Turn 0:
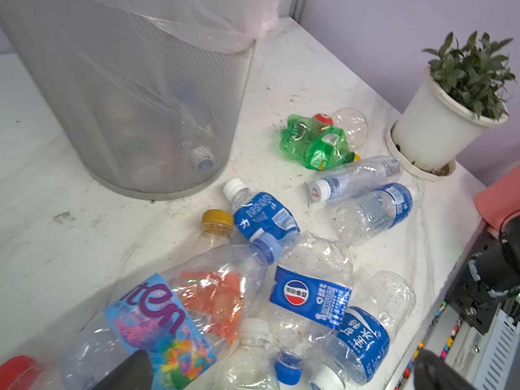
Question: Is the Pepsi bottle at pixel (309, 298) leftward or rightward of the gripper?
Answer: I'd say right.

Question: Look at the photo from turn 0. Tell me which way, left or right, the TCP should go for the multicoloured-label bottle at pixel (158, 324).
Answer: Left, that's it.

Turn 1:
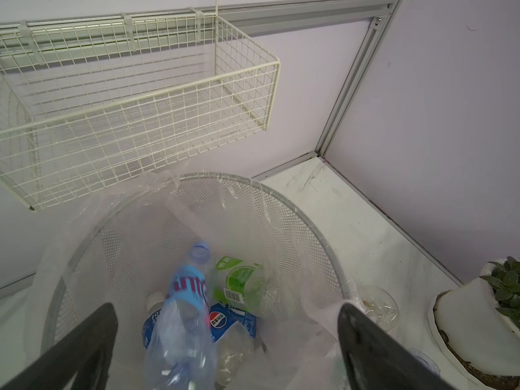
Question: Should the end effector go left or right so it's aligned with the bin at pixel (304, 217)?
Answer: Right.

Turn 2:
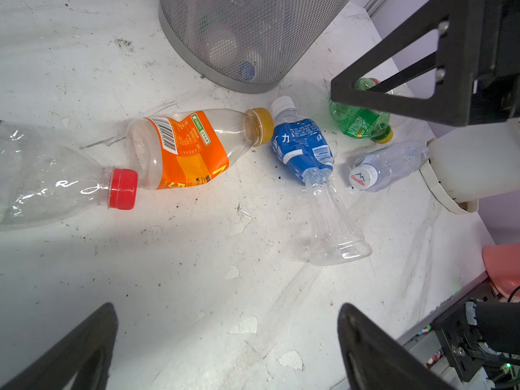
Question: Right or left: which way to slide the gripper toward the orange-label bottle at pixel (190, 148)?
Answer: Left, judging by the image.

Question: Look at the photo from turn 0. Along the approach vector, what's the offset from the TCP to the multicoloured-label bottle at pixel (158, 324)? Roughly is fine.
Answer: Around 9 centimetres to go.

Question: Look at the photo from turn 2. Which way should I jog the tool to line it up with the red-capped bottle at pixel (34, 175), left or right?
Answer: Should be left.

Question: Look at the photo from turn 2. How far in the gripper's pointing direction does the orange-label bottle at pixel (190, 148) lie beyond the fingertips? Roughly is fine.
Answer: 16 centimetres from the fingertips.

